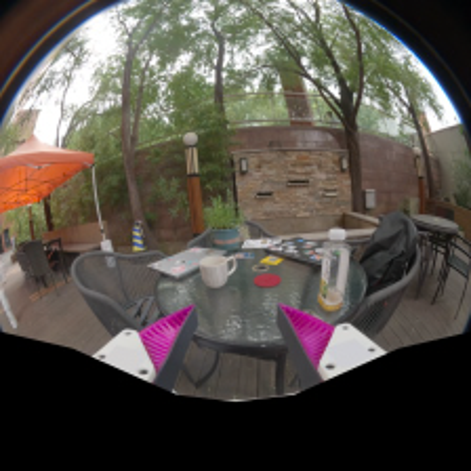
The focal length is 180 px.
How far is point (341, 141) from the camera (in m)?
3.002
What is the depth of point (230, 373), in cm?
100.3
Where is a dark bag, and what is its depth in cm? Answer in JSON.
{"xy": [385, 259], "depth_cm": 56.3}
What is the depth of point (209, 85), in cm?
251.5
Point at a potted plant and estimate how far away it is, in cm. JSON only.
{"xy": [223, 217], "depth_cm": 87.3}
